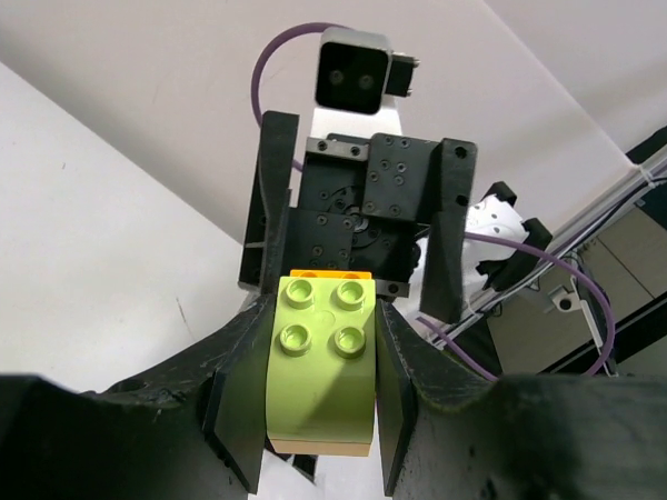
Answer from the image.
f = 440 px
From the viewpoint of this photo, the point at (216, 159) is 79.1 cm away.
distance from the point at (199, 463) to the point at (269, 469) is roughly 50.1 cm
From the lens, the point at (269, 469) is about 51.5 cm away.
